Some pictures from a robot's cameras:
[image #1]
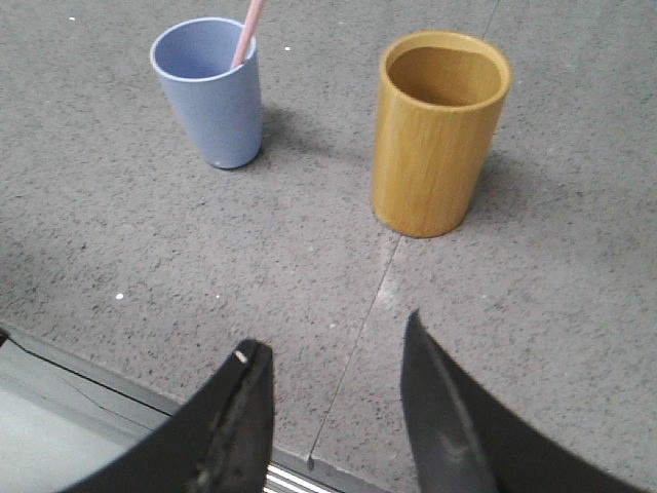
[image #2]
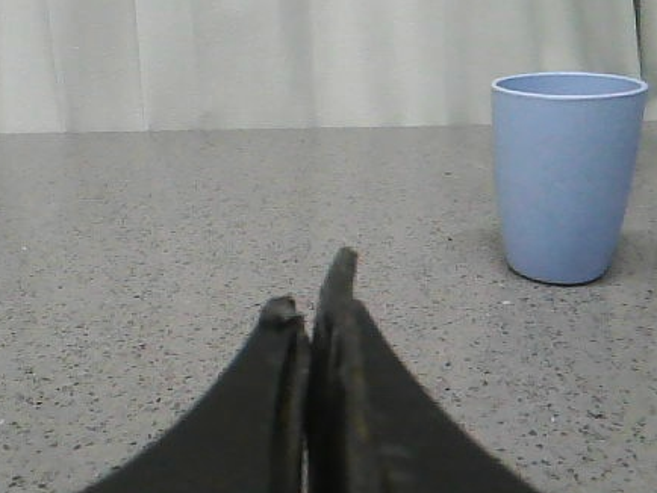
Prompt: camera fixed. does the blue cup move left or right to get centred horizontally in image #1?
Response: Right.

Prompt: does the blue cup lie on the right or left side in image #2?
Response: Right.

